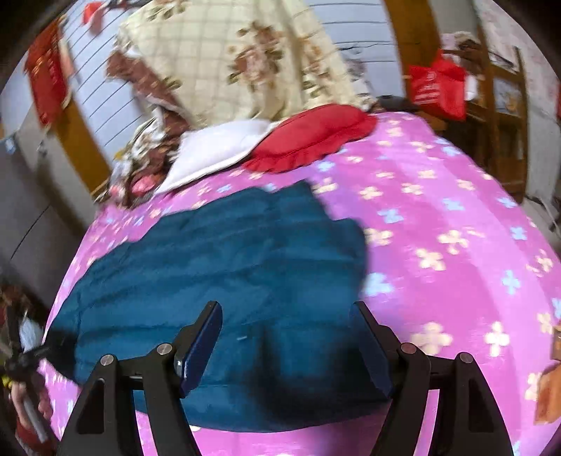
Which of these two is further from the camera: the point at (301, 254), the point at (326, 112)? Answer: The point at (326, 112).
Which of these two is further from the camera: the point at (190, 312), the point at (374, 209)? Answer: The point at (374, 209).
Which of these two is further from the camera: the point at (336, 82), the point at (138, 283)? Answer: The point at (336, 82).
Checking: how far is the point at (230, 157) from my camera right now, in millimetres? Answer: That's 587 millimetres.
